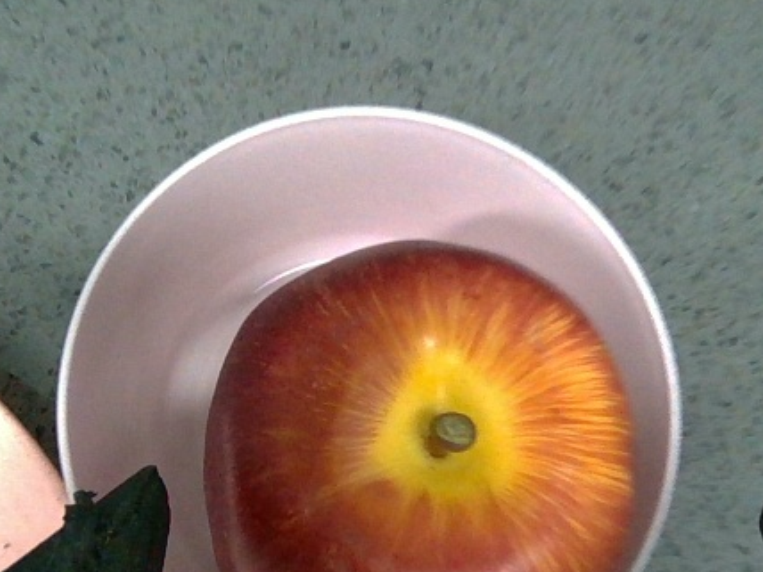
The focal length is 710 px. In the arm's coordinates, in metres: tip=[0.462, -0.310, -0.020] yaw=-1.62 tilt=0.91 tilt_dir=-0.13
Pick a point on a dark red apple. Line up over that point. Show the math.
Dark red apple: at (421, 464)
Going straight down, the gripper lands at: (463, 497)
Offset right in the picture ≈ -0.006 m
Offset up in the picture ≈ 0.005 m
Picture right, in the arm's axes = (cos(yaw), sin(yaw)) = (cos(-1.62), sin(-1.62)) = (-0.049, -0.999)
Picture up, in the arm's axes = (-sin(yaw), cos(yaw)) = (0.999, -0.049)
Move = offset right * picture right + offset up * picture up = -0.006 * (-0.049, -0.999) + 0.005 * (0.999, -0.049) = (0.005, 0.006) m
Target = tip + move = (0.462, -0.310) + (0.005, 0.006) = (0.467, -0.304) m
Length of the move = sqrt(0.005^2 + 0.006^2) = 0.008 m
Lined up before moving (within 0.02 m)? 0.008 < 0.02, so yes
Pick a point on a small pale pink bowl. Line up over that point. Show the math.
Small pale pink bowl: at (179, 284)
Going straight down, the gripper lands at: (463, 497)
Offset right in the picture ≈ -0.051 m
Offset up in the picture ≈ 0.050 m
Picture right, in the arm's axes = (cos(yaw), sin(yaw)) = (cos(-1.62), sin(-1.62)) = (-0.049, -0.999)
Picture up, in the arm's axes = (-sin(yaw), cos(yaw)) = (0.999, -0.049)
Move = offset right * picture right + offset up * picture up = -0.051 * (-0.049, -0.999) + 0.050 * (0.999, -0.049) = (0.052, 0.048) m
Target = tip + move = (0.462, -0.310) + (0.052, 0.048) = (0.514, -0.262) m
Length of the move = sqrt(0.052^2 + 0.048^2) = 0.071 m
Lined up before moving (within 0.02 m)? 0.071 >= 0.02, so no
